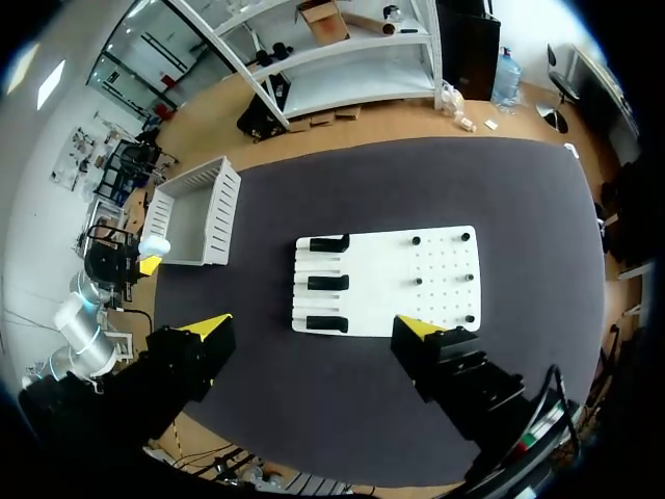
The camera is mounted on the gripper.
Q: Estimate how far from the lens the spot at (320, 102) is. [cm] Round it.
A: 130 cm
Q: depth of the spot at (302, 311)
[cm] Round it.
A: 35 cm
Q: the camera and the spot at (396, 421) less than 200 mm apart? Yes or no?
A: no
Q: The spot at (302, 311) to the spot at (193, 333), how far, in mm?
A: 283 mm
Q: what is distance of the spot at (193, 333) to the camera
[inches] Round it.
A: 3 in
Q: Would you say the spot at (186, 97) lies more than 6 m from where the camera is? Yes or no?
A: no
